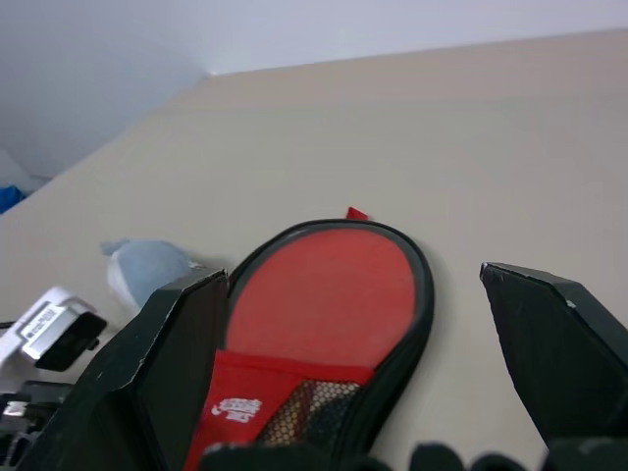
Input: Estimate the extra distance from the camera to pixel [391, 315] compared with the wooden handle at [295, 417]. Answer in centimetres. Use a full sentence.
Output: How much farther pixel [391, 315] is than the wooden handle at [295, 417] from the camera: 5 centimeters.
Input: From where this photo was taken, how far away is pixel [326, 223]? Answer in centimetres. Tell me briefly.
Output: The camera's distance to pixel [326, 223] comes out to 36 centimeters.
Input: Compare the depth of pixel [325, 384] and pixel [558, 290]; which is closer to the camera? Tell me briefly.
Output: Depth-wise, of pixel [325, 384] and pixel [558, 290], the nearer is pixel [558, 290].
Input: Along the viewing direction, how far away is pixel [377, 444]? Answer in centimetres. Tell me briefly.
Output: Measured from the camera, pixel [377, 444] is 22 centimeters away.
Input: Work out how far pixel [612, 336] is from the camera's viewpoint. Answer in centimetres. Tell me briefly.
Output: Measured from the camera, pixel [612, 336] is 6 centimeters away.
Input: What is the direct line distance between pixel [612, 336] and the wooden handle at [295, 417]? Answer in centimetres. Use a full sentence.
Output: Measured in 3D, the distance from pixel [612, 336] to the wooden handle at [295, 417] is 19 centimeters.
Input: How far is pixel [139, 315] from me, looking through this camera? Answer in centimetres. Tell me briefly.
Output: The camera's distance to pixel [139, 315] comes out to 7 centimeters.
